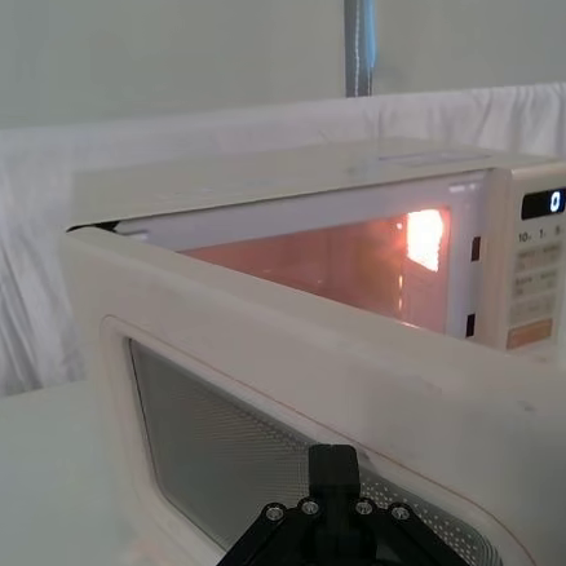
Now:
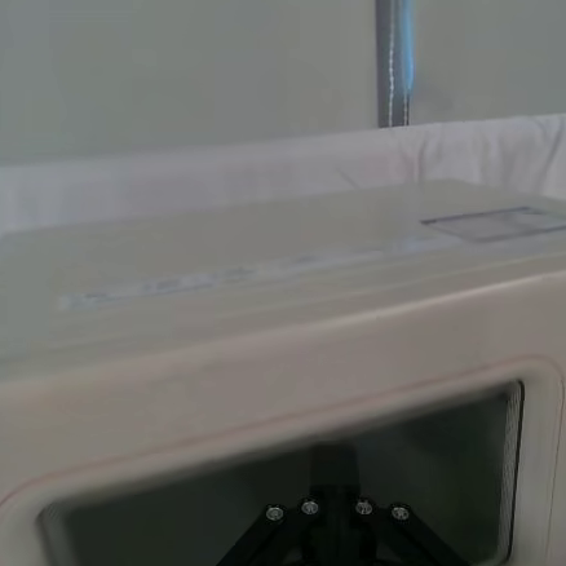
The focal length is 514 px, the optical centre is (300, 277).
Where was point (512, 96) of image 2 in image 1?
[458, 72]
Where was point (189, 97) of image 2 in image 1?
[188, 71]
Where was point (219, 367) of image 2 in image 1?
[265, 218]
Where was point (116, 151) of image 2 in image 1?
[128, 117]
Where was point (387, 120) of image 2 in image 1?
[353, 92]
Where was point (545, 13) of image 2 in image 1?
[485, 2]
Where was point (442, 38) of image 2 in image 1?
[399, 22]
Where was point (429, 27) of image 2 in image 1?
[388, 13]
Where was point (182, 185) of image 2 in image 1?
[196, 140]
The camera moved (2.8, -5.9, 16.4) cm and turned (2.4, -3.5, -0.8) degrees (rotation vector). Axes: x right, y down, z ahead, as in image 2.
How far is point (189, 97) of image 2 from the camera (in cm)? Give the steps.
Match in image 1: (188, 71)
Lens distortion: small
Without the rotation = (188, 71) rotated by (-2.4, 3.5, 0.8) degrees = (225, 96)
Parallax in x = 225 - 189 = 36 px
Pixels from centre = 225 - 300 = -75 px
Depth = (focal length · move right - pixels from centre · move ahead) / parallax = (514 · 2.8 - (-75) · 16.4) / 36 = (1439.2 - (-1230)) / 36 = 2669.2 / 36 = 74.1 cm
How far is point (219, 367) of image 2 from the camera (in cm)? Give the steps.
Match in image 1: (265, 218)
Lens distortion: small
Without the rotation = (265, 218) rotated by (-2.4, 3.5, 0.8) degrees = (297, 240)
Parallax in y = 240 - 367 = -127 px
Pixels from centre = 240 - 277 = -37 px
Depth = (focal length · move down - pixels from centre · move ahead) / parallax = (514 · (-5.9) - (-37) · 16.4) / (-127) = (-3032.6 - (-606.8)) / (-127) = -2425.8 / (-127) = 19.1 cm
